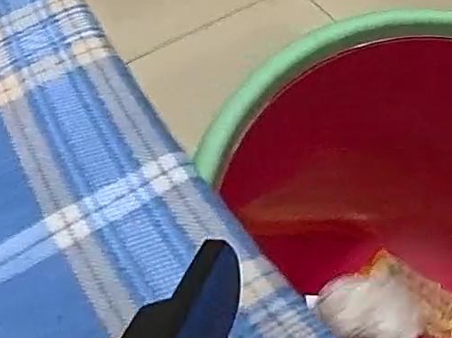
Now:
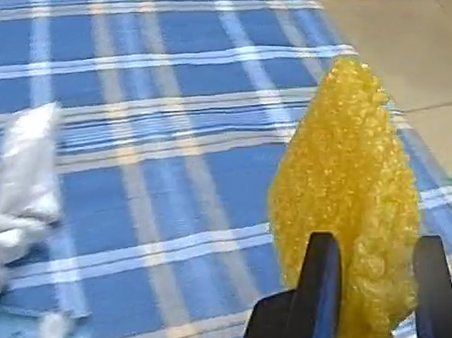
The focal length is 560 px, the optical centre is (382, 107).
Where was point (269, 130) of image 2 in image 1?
out of view
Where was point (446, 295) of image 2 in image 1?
on the gripper
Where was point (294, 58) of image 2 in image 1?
out of view
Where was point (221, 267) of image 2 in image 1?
out of view
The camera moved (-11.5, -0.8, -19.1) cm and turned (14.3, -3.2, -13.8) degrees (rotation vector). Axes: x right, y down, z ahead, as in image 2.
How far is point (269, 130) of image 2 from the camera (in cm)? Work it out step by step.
Match in image 1: out of view, so can't triangulate
Depth ≈ 35.0 cm
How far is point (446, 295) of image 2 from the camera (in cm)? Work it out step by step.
Match in image 1: it moves with the camera, so can't triangulate
Depth ≈ 9.5 cm
